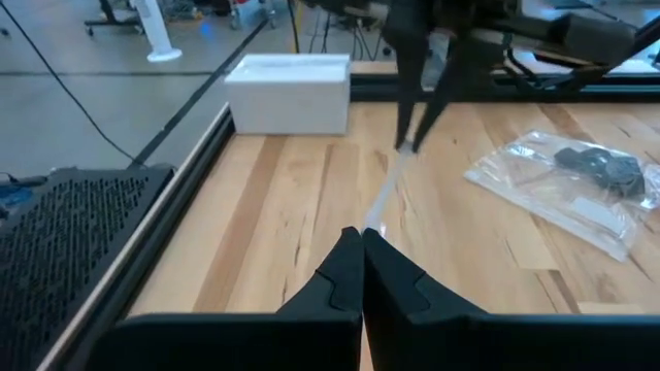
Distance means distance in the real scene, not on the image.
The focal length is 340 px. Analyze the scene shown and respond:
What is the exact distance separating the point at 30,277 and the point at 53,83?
2.906 m

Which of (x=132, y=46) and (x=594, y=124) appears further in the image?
(x=132, y=46)

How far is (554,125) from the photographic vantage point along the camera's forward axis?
464 millimetres

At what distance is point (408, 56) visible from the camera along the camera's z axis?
0.215m

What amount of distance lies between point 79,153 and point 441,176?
6.890 feet

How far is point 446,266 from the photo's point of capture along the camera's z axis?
0.961 ft

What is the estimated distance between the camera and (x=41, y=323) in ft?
1.383

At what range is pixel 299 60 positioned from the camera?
1.535 feet

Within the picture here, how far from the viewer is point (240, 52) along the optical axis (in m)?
3.012

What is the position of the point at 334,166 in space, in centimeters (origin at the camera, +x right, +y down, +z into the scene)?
(0.2, -2.7, 41.1)

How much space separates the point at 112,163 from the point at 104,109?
0.726 metres

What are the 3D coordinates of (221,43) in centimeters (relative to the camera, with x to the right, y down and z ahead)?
(-107.9, -140.2, 321.3)

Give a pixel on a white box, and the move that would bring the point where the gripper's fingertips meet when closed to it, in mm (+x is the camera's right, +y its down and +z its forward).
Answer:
(289, 93), offset (-66, -141, 319)

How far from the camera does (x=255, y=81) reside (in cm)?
42.4

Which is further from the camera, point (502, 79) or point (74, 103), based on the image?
point (74, 103)

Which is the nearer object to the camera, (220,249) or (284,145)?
(220,249)

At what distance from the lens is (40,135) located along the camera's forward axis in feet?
6.492

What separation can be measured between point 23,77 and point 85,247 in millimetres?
3226
